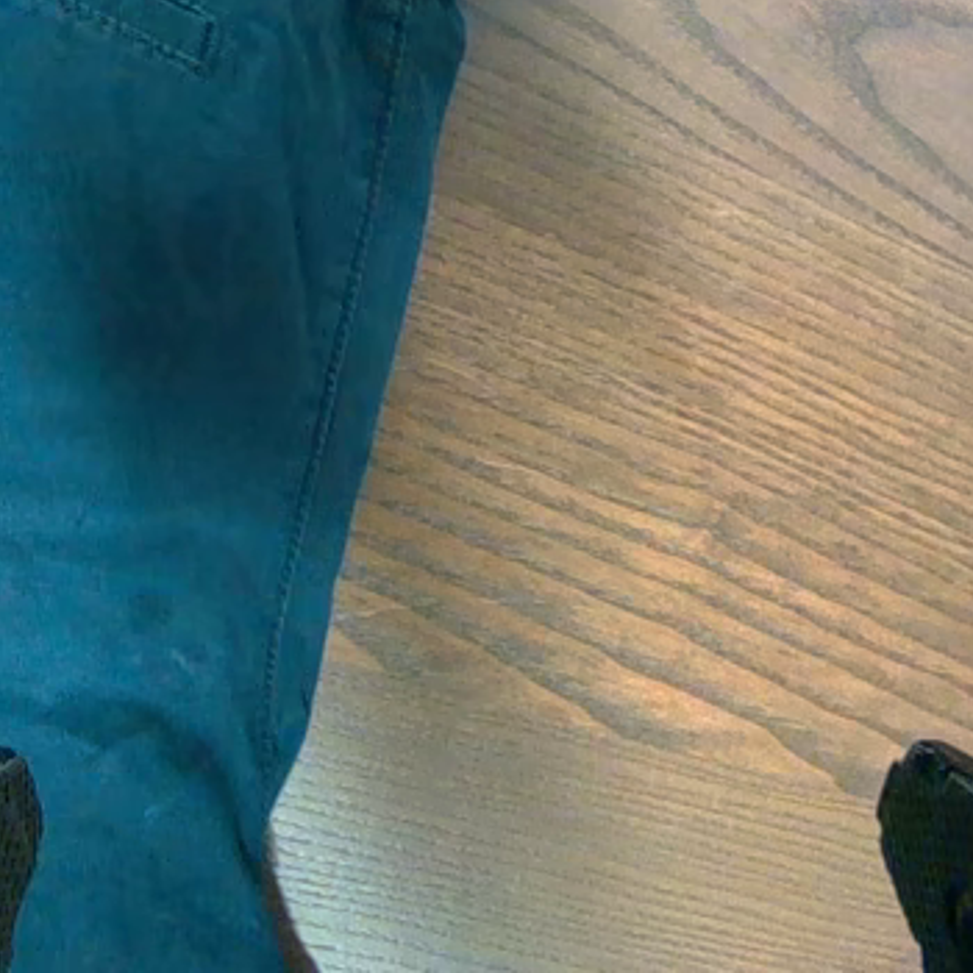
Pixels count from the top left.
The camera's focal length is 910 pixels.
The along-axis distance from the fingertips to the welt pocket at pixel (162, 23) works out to 15.9 centimeters.
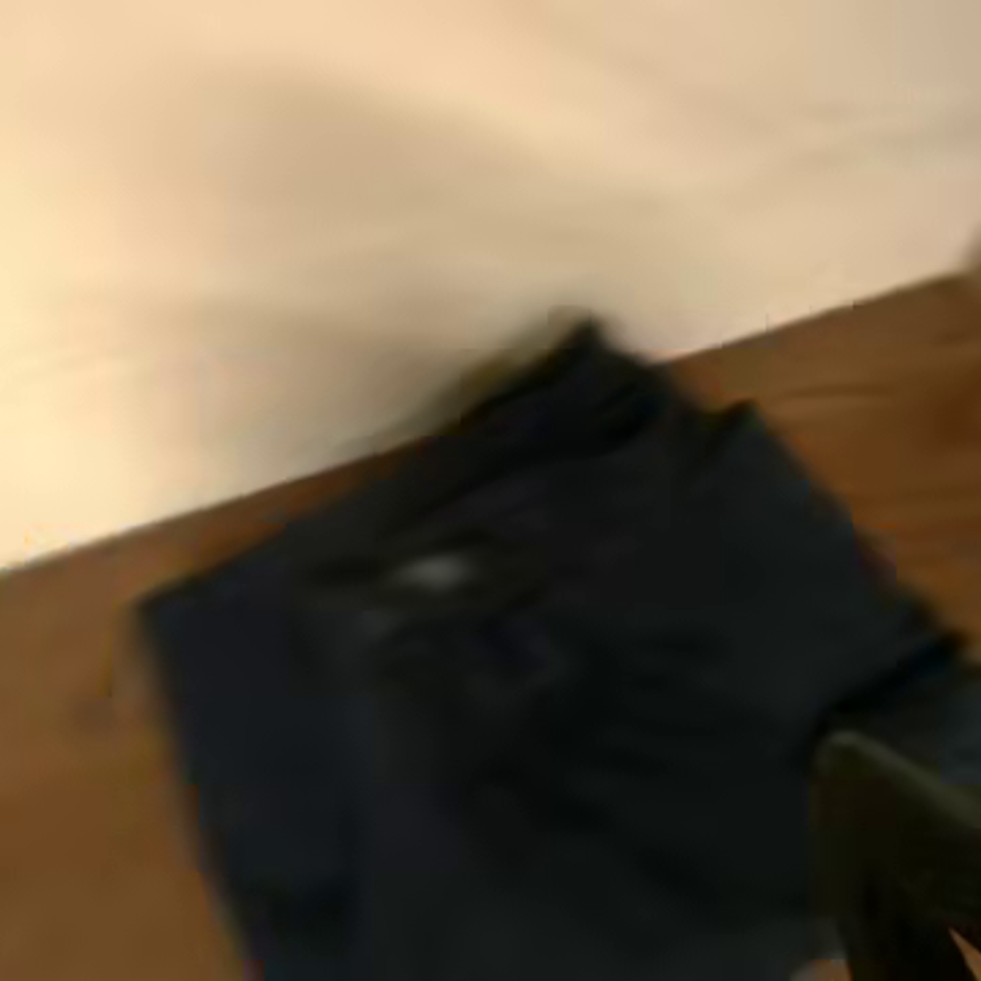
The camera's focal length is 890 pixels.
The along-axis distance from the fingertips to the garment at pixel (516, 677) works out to 23.2 centimeters.
